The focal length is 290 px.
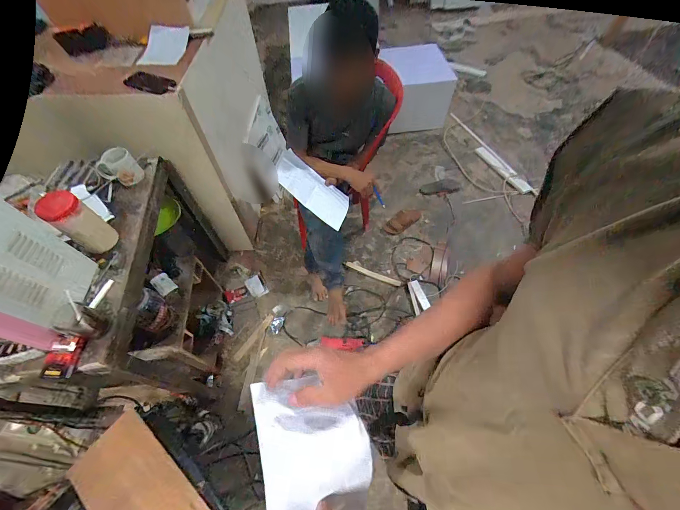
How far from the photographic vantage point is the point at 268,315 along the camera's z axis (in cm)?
149.4

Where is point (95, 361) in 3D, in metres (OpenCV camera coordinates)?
(-0.593, 0.259, 0.709)

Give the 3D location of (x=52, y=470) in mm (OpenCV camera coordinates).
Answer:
(-1163, 873, 1184)

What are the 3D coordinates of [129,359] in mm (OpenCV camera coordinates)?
(-566, 281, 785)

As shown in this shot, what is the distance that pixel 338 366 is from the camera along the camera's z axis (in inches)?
15.97

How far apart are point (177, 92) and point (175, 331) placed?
81.2cm

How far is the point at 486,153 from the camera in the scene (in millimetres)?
2143

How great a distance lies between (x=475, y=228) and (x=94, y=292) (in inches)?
69.36

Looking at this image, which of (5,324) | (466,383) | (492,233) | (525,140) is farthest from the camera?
(525,140)

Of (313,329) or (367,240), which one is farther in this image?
(367,240)

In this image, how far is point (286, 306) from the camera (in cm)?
153.4

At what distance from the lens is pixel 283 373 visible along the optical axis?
40.1cm

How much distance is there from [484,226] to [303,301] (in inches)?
45.10

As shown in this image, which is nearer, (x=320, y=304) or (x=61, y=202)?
(x=61, y=202)

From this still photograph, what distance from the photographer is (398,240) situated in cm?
173.2

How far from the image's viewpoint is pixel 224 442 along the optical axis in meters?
1.219

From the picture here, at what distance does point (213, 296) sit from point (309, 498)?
1.286m

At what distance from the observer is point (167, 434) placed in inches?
45.33

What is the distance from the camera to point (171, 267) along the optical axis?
116.0 centimetres

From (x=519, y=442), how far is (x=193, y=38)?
1586 millimetres

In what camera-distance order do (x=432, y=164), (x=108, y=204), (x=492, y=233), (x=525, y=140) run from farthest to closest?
(x=525, y=140)
(x=432, y=164)
(x=492, y=233)
(x=108, y=204)

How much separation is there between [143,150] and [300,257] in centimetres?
89.6

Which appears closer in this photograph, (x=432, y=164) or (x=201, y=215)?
(x=201, y=215)
